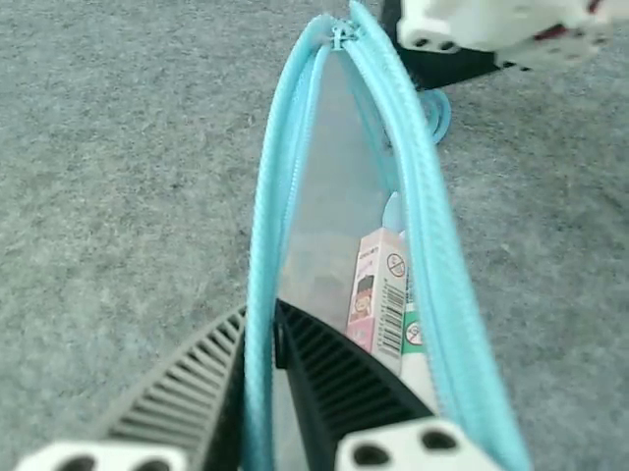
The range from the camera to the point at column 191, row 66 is 0.305 meters.
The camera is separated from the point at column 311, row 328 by 0.121 meters.
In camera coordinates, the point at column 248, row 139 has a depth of 0.266 meters.
